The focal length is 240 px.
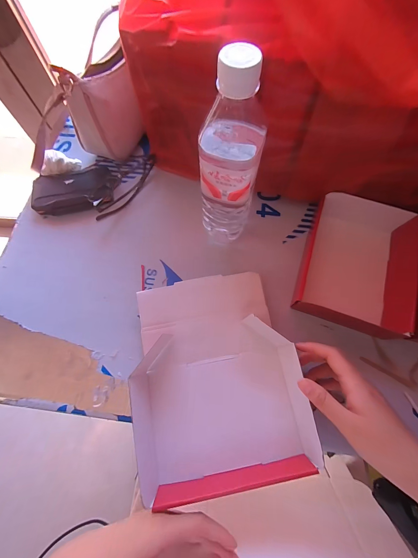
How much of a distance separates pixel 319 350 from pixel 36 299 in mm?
377

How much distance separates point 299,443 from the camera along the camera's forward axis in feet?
0.914

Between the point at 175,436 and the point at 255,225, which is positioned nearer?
the point at 175,436

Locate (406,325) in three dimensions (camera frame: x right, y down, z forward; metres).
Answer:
(0.232, 0.055, 0.282)

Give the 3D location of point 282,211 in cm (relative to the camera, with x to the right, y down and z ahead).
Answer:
(12.2, -11.0, 39.5)

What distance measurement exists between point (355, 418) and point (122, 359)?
0.265m

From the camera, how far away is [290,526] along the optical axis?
287 millimetres

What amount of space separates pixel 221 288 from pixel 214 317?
4.0cm

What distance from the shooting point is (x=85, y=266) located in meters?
0.361

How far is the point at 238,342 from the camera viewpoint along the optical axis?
31.8cm

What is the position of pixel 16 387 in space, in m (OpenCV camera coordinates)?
(-0.242, 0.137, 0.303)

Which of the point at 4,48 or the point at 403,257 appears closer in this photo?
the point at 403,257

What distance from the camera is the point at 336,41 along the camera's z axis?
221 millimetres

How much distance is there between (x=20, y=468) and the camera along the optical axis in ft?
2.980

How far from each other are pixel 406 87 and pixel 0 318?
524 mm

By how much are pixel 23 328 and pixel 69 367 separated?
9.0 centimetres

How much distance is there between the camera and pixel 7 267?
35.6 cm

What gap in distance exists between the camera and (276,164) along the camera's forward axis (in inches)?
14.66

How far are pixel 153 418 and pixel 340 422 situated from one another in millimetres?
201

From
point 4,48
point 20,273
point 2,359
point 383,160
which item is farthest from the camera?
point 4,48

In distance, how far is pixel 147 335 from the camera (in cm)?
30.9

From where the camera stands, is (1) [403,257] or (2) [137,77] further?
(1) [403,257]

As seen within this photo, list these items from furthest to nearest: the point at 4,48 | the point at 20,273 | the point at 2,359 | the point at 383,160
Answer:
the point at 4,48
the point at 20,273
the point at 2,359
the point at 383,160
